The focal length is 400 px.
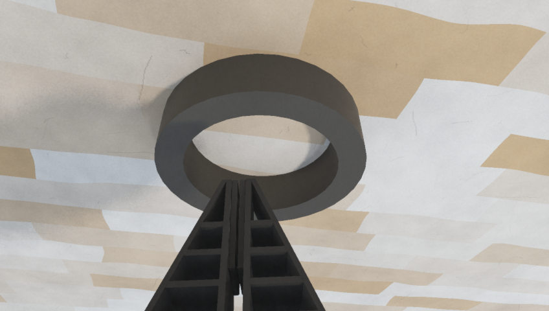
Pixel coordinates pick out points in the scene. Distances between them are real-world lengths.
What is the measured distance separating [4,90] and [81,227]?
0.130m

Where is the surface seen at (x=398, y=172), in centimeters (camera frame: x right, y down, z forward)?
(7.4, 1.0, 24.2)

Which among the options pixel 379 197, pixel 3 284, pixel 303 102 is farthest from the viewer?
pixel 3 284

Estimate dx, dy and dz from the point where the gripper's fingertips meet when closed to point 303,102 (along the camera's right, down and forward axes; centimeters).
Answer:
(2.4, -3.5, 2.3)

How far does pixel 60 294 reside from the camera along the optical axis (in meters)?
0.391

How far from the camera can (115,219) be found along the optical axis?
28.3 cm

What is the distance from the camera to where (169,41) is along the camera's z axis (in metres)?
0.169

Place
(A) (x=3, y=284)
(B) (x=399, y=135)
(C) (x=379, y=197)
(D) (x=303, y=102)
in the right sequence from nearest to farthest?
(D) (x=303, y=102)
(B) (x=399, y=135)
(C) (x=379, y=197)
(A) (x=3, y=284)

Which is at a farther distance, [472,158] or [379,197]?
[379,197]

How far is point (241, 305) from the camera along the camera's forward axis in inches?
16.53

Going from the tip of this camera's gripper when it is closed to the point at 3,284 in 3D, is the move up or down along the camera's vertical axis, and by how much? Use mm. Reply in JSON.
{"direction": "down", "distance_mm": 105}

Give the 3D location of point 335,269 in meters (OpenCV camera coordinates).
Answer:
(0.053, 0.100, 0.352)

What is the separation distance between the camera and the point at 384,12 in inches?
6.30

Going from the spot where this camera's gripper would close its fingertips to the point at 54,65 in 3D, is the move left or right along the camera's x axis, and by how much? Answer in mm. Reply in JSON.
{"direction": "left", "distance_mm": 86}

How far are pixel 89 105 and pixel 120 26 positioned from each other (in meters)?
0.052

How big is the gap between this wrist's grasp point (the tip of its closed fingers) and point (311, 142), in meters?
0.088

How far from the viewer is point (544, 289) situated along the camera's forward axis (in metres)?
0.392

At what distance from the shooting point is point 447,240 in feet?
1.022

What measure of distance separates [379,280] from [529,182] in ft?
0.550

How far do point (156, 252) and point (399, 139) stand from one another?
21.0cm

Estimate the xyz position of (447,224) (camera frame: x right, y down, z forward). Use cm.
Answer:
(12.5, 5.0, 29.2)

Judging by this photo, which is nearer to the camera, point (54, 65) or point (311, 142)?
point (54, 65)

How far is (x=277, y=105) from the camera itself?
0.165m

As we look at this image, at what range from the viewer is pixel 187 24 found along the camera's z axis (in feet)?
0.536

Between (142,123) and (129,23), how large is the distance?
2.32 inches

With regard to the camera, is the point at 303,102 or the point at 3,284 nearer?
the point at 303,102

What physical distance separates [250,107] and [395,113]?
8.0 cm
